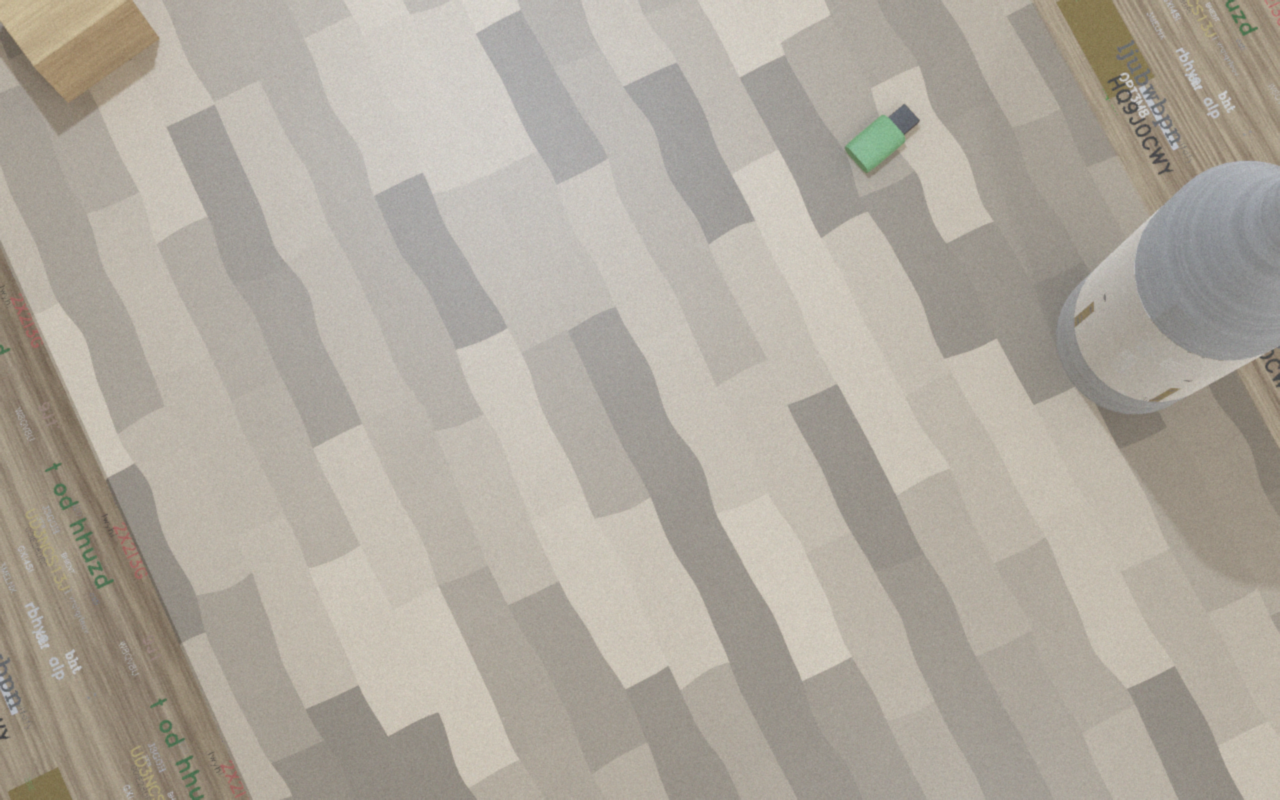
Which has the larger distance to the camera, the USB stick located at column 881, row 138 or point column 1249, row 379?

point column 1249, row 379

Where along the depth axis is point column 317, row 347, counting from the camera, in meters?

0.939 m

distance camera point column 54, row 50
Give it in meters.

0.904 m

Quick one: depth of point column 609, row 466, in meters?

0.930 m

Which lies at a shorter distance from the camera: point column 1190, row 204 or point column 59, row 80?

point column 1190, row 204

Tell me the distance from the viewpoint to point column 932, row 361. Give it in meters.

0.939 m

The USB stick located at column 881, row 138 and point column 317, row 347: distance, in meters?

0.302 m

